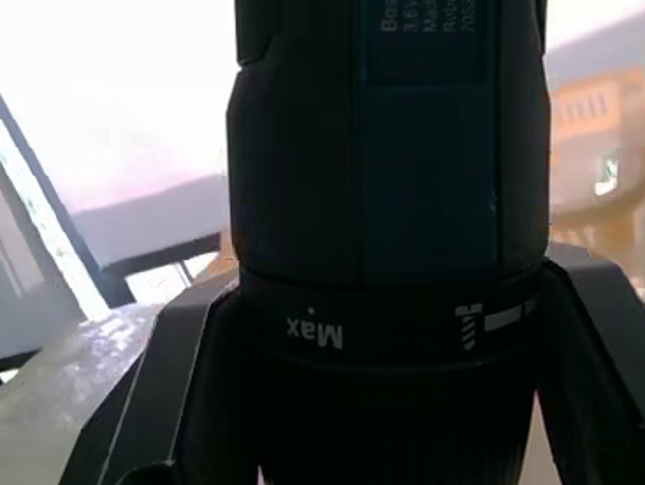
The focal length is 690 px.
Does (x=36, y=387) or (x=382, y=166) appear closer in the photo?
(x=382, y=166)

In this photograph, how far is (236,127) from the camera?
0.248 ft

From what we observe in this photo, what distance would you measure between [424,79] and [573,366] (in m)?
0.034

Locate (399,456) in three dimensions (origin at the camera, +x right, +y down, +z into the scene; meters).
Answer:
(0.009, 0.024, 0.078)

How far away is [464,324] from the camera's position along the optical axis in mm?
72

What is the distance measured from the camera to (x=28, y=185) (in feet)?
3.605

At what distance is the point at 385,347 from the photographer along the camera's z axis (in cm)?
7.3

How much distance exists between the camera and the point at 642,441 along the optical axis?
6.1 centimetres

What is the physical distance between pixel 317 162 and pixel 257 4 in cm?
1.8

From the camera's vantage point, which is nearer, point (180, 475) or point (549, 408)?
point (180, 475)

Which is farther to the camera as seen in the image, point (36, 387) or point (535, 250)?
point (36, 387)

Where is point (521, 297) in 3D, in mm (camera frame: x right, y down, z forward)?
(22, 6, 75)

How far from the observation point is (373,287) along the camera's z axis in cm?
7.1

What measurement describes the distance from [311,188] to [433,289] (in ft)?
0.053

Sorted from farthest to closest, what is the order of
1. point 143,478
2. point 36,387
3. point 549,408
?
point 36,387 → point 549,408 → point 143,478

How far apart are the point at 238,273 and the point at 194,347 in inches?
0.51

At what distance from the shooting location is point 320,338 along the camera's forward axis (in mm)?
74

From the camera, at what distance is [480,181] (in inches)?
2.68

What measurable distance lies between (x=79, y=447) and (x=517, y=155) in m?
0.051

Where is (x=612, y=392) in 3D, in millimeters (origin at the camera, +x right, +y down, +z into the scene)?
(27, 14, 64)

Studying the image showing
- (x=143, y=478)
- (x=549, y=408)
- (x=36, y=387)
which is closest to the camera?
(x=143, y=478)

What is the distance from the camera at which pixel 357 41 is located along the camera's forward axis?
0.066 meters
